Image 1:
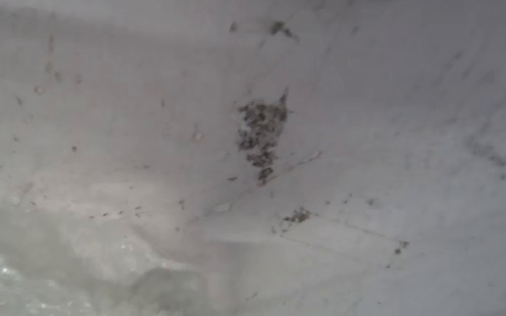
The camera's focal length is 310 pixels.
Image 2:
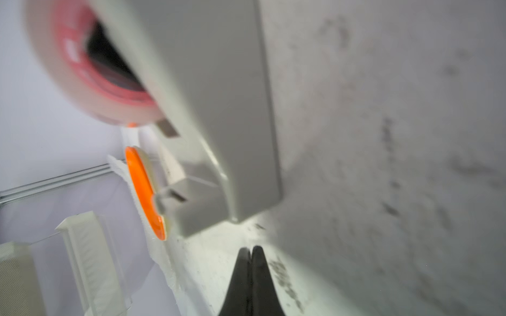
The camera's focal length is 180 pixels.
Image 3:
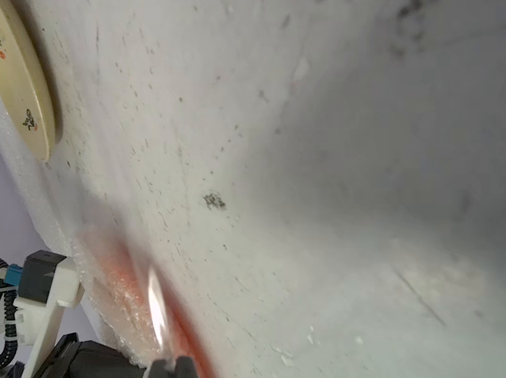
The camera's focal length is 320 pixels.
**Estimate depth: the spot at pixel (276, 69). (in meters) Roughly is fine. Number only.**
0.09

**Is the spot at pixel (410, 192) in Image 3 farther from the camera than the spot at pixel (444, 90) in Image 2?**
yes

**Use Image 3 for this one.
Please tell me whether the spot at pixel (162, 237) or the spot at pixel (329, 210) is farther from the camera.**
spot at pixel (162, 237)

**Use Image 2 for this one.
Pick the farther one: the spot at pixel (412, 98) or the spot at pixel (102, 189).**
spot at pixel (102, 189)

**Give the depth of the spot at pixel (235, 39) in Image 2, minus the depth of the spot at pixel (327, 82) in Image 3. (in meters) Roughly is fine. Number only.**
-0.03

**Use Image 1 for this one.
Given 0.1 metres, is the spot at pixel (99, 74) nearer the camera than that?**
yes

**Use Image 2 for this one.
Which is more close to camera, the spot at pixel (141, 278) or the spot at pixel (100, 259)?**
spot at pixel (100, 259)

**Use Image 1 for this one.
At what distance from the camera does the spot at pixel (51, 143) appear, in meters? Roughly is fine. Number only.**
0.09

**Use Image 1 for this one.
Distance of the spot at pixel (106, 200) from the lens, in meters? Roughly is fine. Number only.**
0.10

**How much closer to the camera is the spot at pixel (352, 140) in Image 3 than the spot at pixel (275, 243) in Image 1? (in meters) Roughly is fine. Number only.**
0.03

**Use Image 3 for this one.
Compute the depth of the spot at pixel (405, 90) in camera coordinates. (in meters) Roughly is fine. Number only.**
0.08

